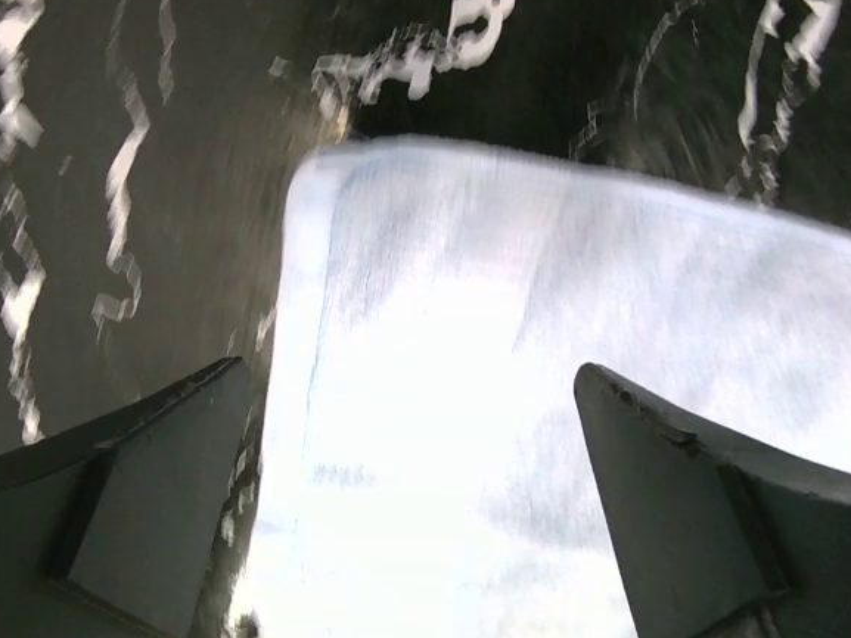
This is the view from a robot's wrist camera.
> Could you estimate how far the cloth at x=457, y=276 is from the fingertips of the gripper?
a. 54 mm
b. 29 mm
a
